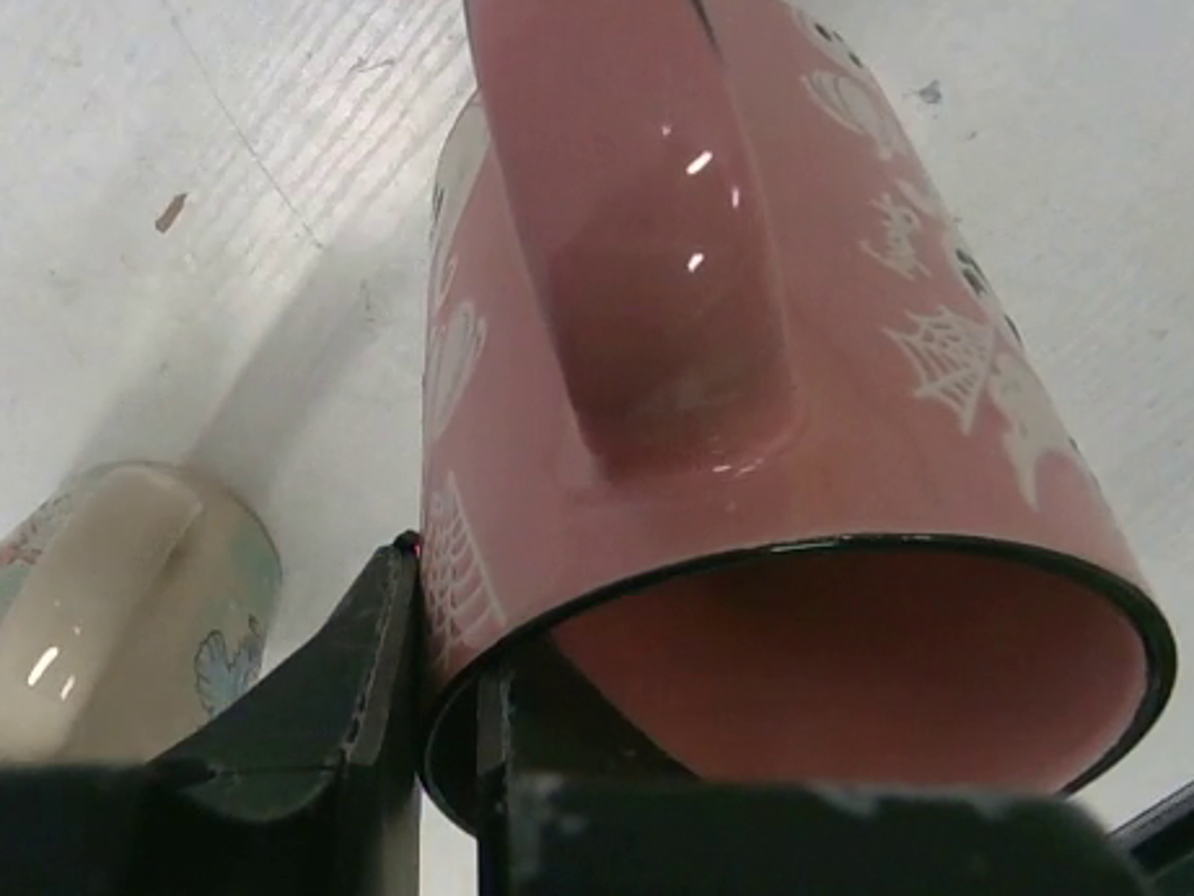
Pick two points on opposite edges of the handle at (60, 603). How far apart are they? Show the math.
Physical size: about 1.9 cm
Edge pixels: (26, 583), (122, 640)
Apparent size = sqrt((122 - 26)^2 + (640 - 583)^2) = 112 px
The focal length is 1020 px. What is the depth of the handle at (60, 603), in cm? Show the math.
Depth = focal length * physical size / apparent size = 1020 * 1.9 / 112 = 17.3 cm
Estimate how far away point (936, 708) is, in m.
0.145
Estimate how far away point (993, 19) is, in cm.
22.4
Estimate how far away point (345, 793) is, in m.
0.069
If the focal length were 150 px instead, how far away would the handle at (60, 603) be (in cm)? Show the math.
Depth = focal length * physical size / apparent size = 150 * 1.9 / 112 = 2.5 cm
